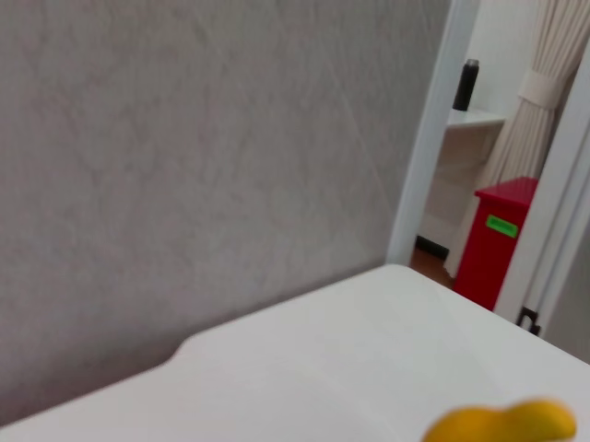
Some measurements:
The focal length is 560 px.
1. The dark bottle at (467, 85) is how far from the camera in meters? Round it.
2.4 m
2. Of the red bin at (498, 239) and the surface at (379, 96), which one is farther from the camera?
the red bin at (498, 239)
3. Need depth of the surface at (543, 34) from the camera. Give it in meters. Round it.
2.2 m
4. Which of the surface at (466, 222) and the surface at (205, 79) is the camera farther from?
the surface at (466, 222)
